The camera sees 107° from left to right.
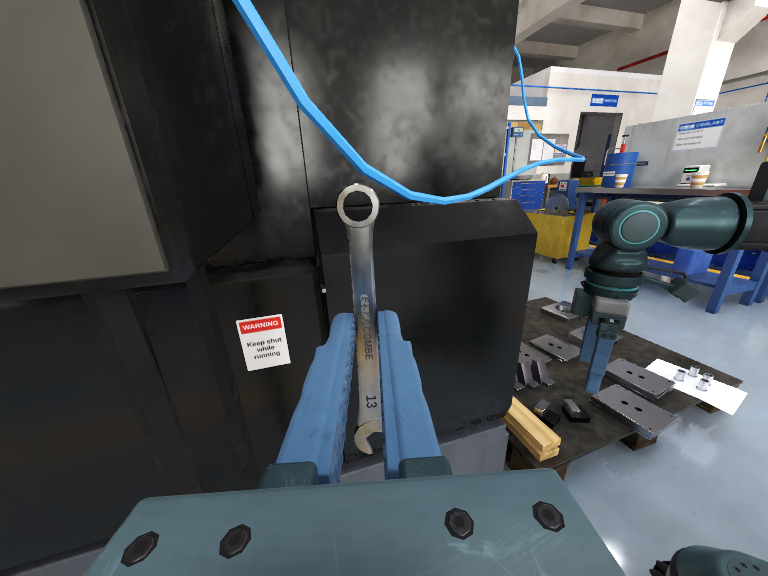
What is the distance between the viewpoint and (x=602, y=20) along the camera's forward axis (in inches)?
265.57

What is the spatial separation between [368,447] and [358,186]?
16.6 cm

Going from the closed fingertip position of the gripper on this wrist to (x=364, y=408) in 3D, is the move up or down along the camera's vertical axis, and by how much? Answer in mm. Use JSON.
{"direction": "down", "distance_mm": 55}

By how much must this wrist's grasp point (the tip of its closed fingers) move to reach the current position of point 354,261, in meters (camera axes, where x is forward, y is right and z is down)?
(-0.016, -0.005, -0.036)

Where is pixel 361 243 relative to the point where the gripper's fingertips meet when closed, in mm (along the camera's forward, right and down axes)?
(-19, -1, -45)

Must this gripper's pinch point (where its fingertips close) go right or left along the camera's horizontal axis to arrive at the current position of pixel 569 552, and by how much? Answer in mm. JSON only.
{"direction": "right", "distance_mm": 39}

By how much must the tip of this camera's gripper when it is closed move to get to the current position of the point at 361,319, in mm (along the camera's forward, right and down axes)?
(-5, -2, -4)

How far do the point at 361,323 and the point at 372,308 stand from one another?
11mm

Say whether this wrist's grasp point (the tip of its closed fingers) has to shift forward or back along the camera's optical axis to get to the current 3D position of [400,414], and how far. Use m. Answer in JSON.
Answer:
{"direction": "back", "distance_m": 0.082}

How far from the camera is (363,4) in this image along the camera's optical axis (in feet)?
1.776

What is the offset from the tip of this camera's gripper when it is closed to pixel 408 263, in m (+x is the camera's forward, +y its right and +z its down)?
(0.415, 0.060, -0.072)

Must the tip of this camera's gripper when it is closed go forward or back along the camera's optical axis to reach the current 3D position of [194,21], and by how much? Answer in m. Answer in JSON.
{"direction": "forward", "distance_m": 0.082}

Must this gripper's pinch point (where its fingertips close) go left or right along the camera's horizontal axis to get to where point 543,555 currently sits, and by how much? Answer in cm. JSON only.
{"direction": "right", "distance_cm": 3.4}

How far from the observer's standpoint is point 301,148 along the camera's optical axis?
1.706 feet

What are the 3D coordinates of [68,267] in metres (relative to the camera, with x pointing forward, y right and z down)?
(0.146, -0.162, -0.010)

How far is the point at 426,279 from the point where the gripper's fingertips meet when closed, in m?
0.452

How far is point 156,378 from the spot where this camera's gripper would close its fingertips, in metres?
0.164

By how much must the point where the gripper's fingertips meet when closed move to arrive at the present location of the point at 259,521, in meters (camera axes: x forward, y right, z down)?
(-0.117, -0.011, 0.019)

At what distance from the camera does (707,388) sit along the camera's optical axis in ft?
3.820
